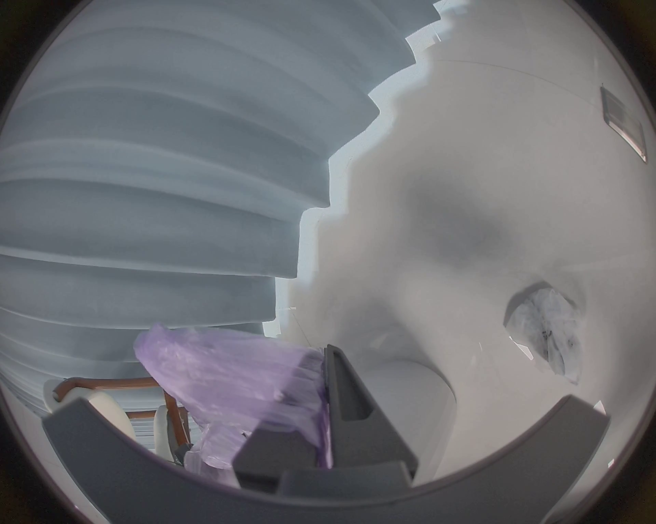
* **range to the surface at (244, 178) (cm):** 26.0
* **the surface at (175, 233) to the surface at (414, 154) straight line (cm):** 48.1
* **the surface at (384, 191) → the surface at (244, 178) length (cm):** 26.0
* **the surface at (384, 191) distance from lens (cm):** 32.4
